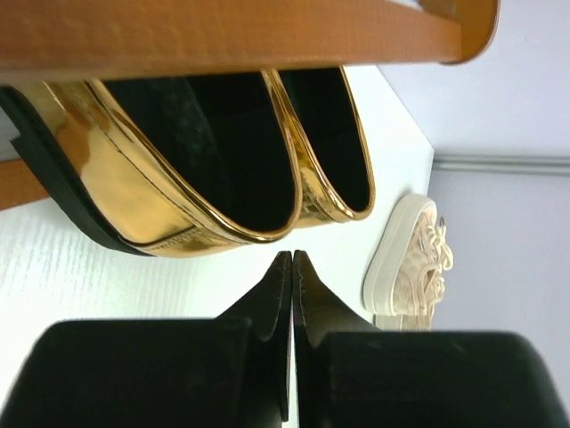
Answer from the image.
(1) Along the gripper's axis, how far is the sneaker at pixel <404, 287> ahead of the jaws? Measure in cm. Number only.
Solution: 17.0
(2) Could you work out how far sideways the hand has to go to line up with the sneaker at pixel <404, 287>? Measure in cm.
Solution: 16.9 right
